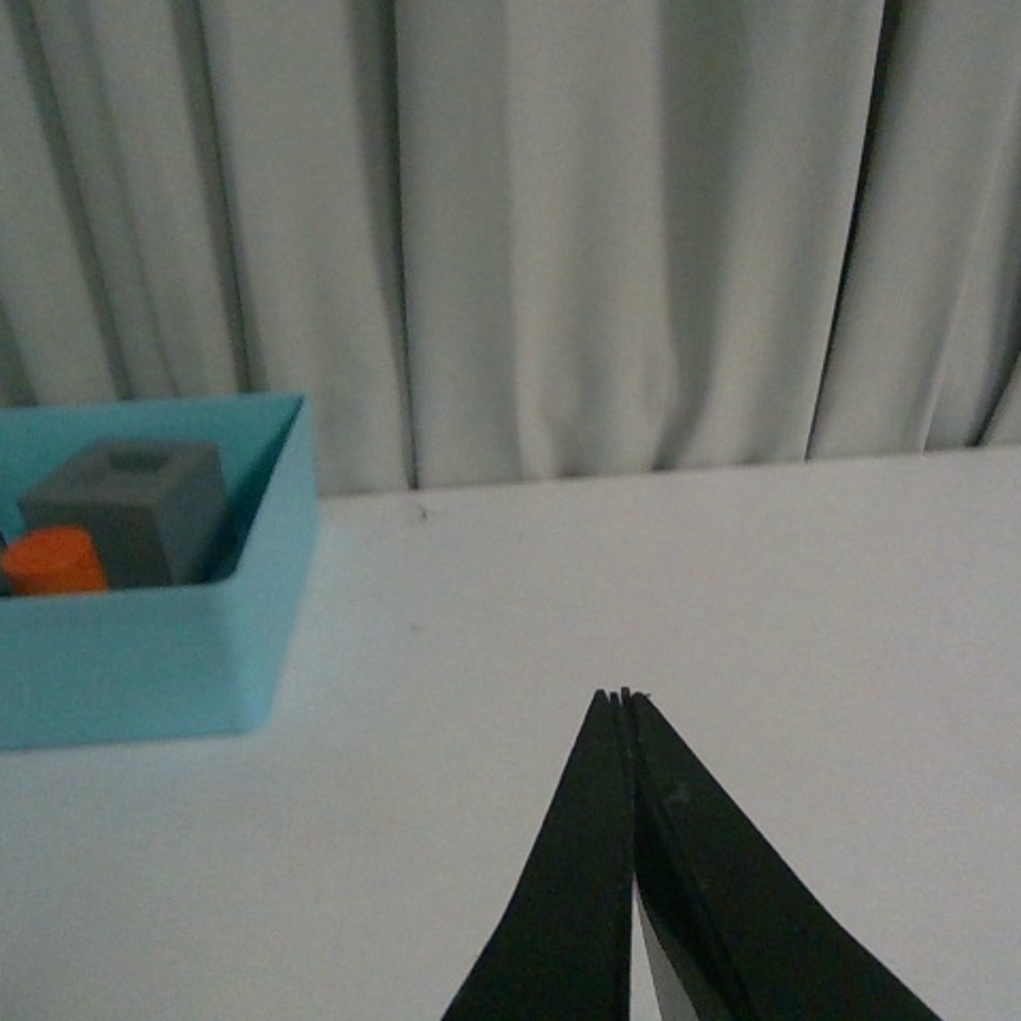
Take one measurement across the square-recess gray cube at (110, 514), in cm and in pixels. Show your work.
Actual size ≈ 12.4 cm
Edges: (24, 514), (226, 514)
Apparent size = 226 - 24 = 202 px
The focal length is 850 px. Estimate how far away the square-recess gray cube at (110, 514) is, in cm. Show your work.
Distance = focal length × actual size / apparent size = 850 × 12.4 / 202 = 52.2 cm
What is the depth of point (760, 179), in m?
0.567
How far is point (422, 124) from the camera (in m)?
0.529
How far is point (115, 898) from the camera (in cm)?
38.1
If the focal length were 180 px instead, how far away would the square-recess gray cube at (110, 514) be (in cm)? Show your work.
Distance = focal length × actual size / apparent size = 180 × 12.4 / 202 = 11.0 cm
